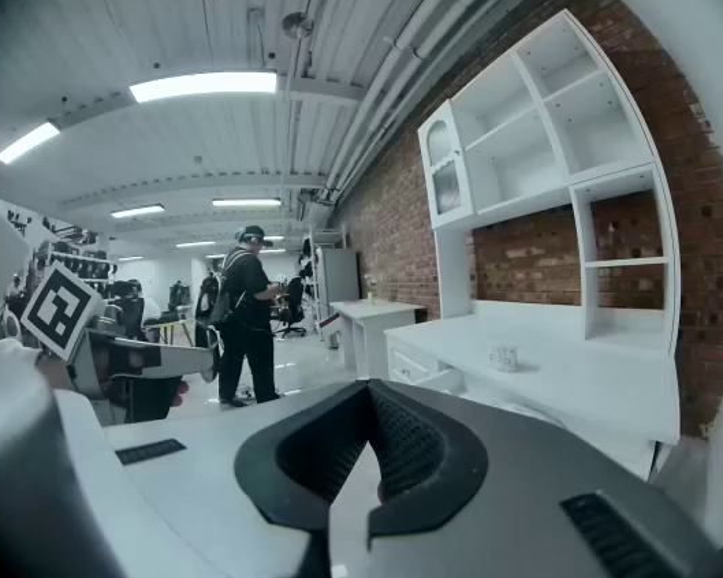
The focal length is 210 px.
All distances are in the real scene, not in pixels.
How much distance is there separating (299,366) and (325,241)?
6.715 ft

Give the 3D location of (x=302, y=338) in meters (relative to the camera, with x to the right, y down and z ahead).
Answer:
(-1.041, 0.873, 3.590)

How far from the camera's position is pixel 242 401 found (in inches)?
61.51

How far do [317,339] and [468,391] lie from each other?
10.238ft

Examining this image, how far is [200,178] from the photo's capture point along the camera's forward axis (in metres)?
2.632

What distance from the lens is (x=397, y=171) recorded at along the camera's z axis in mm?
1883

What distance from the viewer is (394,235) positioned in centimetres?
208.6

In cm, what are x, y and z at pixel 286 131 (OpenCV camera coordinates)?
(-94.5, -190.2, 208.6)

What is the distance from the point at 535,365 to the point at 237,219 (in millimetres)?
5189

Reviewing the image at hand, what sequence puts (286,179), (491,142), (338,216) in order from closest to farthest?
(491,142) → (286,179) → (338,216)

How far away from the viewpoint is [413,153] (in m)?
1.606

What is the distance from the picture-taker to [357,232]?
3.096 m

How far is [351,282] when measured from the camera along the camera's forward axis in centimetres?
303.5

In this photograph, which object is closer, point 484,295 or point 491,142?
point 491,142

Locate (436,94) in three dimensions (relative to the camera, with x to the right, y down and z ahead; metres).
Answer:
(0.579, -1.541, 1.201)

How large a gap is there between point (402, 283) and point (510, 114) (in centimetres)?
161.0

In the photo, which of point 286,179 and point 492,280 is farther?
point 286,179

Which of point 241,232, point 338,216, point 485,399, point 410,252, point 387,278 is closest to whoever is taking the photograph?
point 485,399

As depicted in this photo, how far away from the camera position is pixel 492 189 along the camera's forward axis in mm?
854

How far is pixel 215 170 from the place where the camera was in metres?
2.571

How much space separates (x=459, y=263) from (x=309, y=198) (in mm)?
3351

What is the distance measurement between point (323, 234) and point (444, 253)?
266.0 cm

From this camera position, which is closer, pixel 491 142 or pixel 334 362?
pixel 491 142
